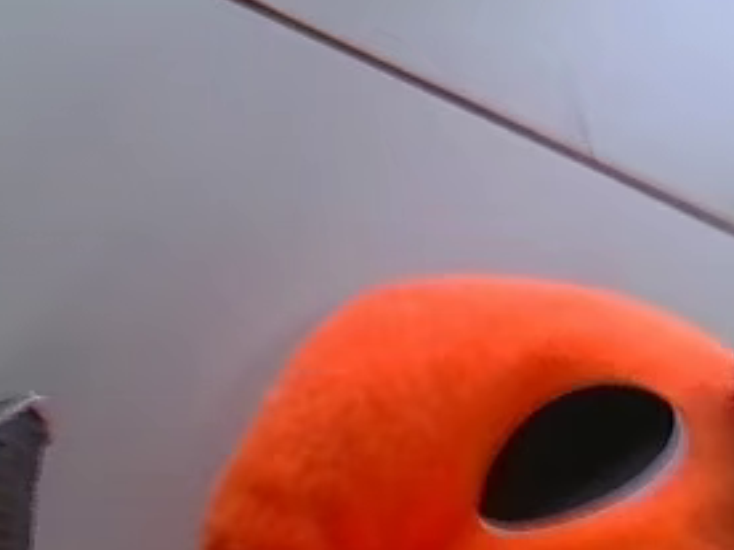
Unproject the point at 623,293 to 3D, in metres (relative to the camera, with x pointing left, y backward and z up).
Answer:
(-0.037, -0.155, -0.003)

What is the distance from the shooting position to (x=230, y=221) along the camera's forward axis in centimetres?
14.2

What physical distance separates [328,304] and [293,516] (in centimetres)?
4.0

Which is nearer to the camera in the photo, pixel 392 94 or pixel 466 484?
pixel 466 484

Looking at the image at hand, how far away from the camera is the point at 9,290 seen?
0.411 feet

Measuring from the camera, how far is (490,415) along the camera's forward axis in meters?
0.110

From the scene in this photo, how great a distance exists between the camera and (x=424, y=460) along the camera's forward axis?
4.19 inches

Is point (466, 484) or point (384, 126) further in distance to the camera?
point (384, 126)

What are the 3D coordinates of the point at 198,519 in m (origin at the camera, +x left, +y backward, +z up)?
(0.019, -0.114, -0.027)

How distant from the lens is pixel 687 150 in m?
0.179

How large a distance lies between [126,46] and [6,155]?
29mm

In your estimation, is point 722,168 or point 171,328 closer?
point 171,328

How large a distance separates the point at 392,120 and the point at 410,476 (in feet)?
0.239

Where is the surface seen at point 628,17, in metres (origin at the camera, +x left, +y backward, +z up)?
(-0.047, -0.197, 0.046)

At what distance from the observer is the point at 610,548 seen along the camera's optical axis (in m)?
0.099

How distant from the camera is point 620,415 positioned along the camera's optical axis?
4.32 inches

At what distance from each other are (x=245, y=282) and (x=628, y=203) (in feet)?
0.213

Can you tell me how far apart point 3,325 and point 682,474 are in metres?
0.077

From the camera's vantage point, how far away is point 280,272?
0.457 ft

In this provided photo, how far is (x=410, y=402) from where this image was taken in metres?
0.109

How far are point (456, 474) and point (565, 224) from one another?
0.064m
